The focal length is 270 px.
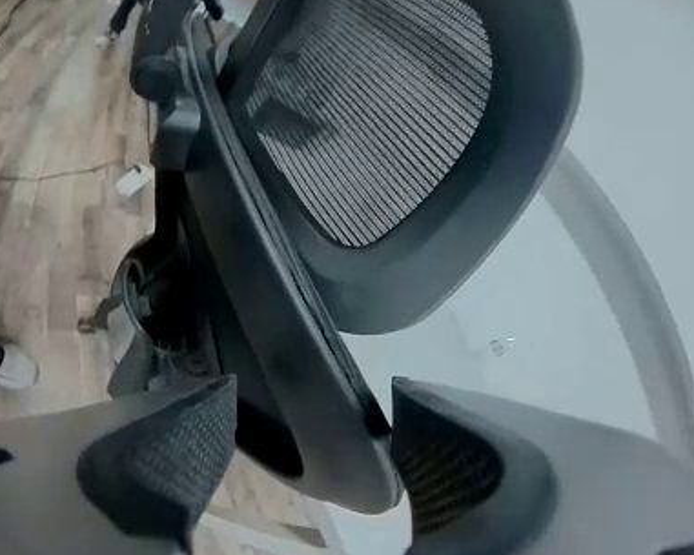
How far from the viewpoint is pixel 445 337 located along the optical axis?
3.793 ft

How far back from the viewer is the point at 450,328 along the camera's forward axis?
114.8 cm

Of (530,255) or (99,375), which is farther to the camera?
(530,255)

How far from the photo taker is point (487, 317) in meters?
1.065

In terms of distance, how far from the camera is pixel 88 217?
821 millimetres

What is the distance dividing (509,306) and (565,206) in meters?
0.433

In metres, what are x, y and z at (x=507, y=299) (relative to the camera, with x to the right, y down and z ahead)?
(0.625, 0.096, 1.023)

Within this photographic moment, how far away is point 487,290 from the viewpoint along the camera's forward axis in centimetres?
107.0

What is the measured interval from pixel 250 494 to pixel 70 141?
1.751m

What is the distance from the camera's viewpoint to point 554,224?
3.004ft

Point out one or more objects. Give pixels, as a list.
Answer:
- backrest (383, 100)

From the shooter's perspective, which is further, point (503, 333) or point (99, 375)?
point (503, 333)

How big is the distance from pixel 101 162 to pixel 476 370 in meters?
1.927

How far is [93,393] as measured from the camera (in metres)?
0.642

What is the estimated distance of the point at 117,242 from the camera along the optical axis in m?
0.895

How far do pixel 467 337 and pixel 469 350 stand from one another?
0.172ft

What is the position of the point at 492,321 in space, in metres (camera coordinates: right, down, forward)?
(0.576, 0.181, 1.051)
